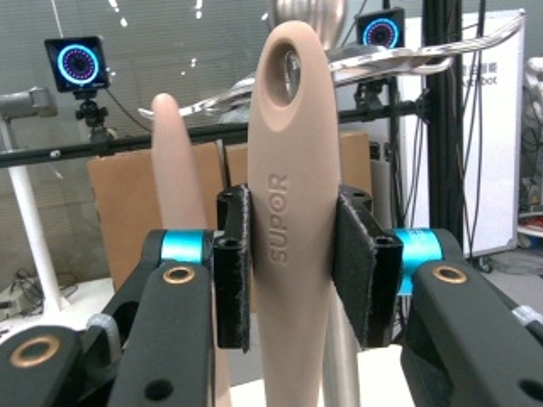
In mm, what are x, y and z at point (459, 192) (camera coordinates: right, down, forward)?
(615, -37, 1239)

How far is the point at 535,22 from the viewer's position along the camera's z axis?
2.80m

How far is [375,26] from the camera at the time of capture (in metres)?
1.04

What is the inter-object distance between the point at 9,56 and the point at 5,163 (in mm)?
1783

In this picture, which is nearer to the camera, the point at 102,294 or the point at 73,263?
the point at 102,294

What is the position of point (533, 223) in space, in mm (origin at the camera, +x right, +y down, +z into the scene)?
(1671, 124, 2422)

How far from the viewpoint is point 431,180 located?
1267mm

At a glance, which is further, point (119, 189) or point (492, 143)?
point (492, 143)

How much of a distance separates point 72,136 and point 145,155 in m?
1.12

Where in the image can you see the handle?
(292,221)

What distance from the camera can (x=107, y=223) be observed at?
179.8 centimetres

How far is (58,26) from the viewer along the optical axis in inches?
91.97

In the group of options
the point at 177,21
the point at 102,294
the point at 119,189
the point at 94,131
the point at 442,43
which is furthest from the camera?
the point at 177,21

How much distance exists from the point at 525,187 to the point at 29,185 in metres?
3.14

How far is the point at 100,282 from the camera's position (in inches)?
97.85

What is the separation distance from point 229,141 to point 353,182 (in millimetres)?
707

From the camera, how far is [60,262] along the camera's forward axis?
2.60m

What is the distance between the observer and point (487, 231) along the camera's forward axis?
7.309ft
